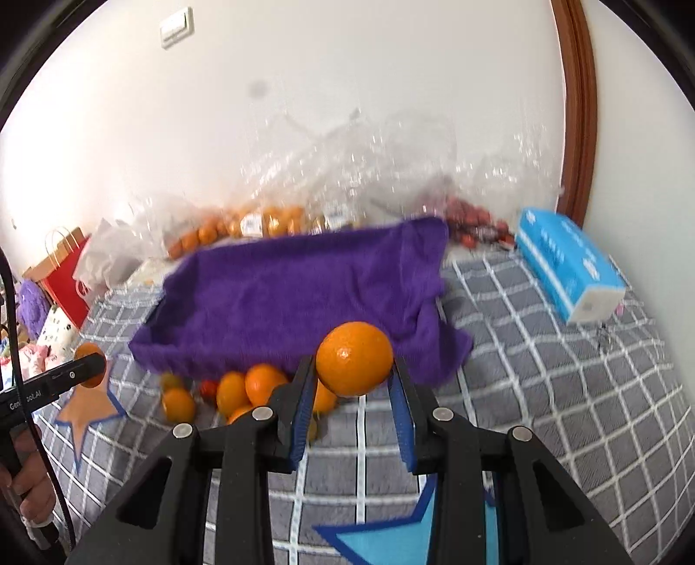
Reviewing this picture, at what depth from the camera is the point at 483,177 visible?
0.387m

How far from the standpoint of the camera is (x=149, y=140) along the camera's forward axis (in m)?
0.409

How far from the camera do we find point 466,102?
35.9 centimetres

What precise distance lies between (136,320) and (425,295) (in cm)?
42.0

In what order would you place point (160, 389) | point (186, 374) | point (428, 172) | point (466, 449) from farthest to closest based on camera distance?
point (428, 172), point (186, 374), point (160, 389), point (466, 449)

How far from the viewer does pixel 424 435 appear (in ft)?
0.224

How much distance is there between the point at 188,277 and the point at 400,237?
0.309 meters

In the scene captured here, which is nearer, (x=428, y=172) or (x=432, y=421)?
(x=432, y=421)

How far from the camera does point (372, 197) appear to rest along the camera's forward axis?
363 mm

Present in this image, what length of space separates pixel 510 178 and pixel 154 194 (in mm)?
616

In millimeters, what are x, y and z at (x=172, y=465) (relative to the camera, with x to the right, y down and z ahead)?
(-46, 43, 47)

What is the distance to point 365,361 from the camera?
10.1 cm

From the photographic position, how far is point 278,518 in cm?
13.1

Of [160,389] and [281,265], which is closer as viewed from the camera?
[160,389]

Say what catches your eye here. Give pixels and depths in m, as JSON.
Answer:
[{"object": "blue tissue pack", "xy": [570, 269], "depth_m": 0.208}]

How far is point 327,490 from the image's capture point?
0.149 meters

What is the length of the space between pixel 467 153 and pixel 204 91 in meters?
0.534

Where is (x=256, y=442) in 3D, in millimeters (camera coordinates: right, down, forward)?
(-26, 40, 62)
